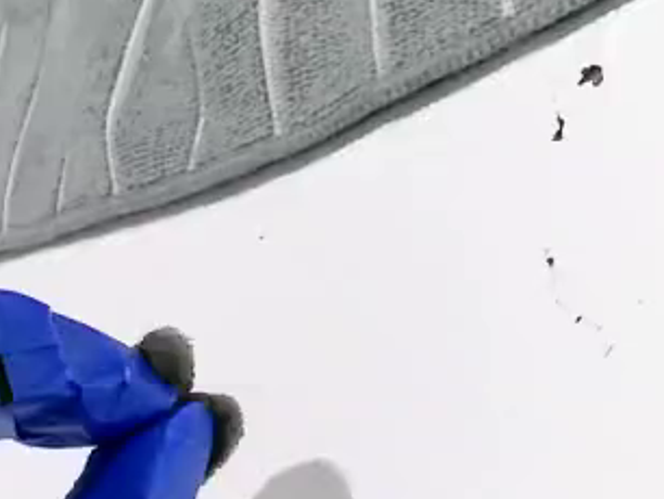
- depth to the spot at [254, 202] (centimeters): 16.8
- the spot at [489, 378] depth from viewpoint (centimeters): 12.8
- distance camera to the spot at [567, 476] (centimeters): 11.7
- the spot at [589, 482] depth value (centimeters): 11.5
- the spot at [428, 306] z-depth (centimeters): 13.7
- the spot at [328, 430] to the spot at [489, 378] straight line (centimeters): 2.7
- d(the spot at [589, 482], the spot at [484, 7]) (centimeters): 7.0
- viewer distance to the spot at [328, 430] (centimeters): 14.2
